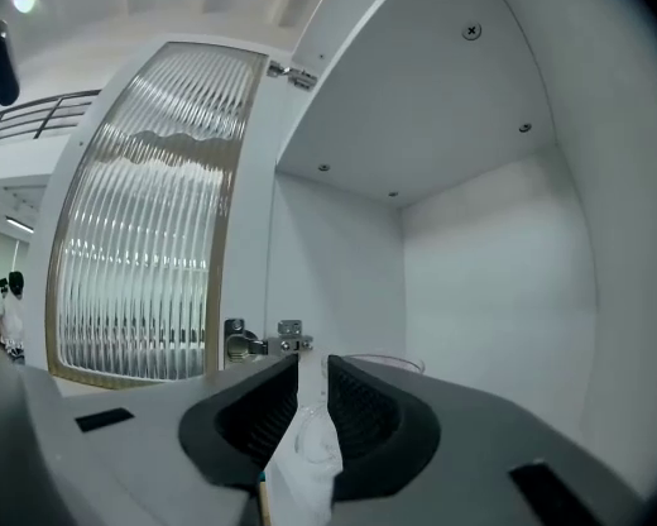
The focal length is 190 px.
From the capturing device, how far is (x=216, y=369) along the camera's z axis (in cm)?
15.8

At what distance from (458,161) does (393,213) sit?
14.2cm

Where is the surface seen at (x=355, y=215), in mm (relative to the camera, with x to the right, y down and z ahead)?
(41, -71, 282)

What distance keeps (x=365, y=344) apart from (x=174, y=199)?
0.302m

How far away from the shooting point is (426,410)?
0.052 m

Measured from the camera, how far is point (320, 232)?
0.247 meters

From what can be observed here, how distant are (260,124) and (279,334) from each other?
27.9 cm

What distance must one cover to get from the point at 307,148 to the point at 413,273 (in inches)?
9.73

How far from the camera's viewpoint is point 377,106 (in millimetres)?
139

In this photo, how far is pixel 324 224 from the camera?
0.825 feet

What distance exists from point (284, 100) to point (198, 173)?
0.634ft

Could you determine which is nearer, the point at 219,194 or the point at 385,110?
the point at 385,110

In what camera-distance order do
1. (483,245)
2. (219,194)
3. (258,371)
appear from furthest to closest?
(483,245) > (219,194) > (258,371)

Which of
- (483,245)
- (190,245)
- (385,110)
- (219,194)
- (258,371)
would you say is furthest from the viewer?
(483,245)

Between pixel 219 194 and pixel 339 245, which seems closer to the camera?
pixel 219 194

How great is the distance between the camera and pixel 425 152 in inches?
7.56

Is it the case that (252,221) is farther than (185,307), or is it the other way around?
(252,221)

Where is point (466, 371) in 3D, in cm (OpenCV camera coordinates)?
(18.8, 14.3, 20.8)

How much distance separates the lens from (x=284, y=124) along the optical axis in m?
0.243

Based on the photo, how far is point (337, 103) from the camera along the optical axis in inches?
5.38

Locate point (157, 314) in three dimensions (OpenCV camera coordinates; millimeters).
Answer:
(-166, 50, 142)

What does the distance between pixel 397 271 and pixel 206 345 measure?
0.950 ft

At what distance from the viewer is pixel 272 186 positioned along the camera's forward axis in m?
0.220
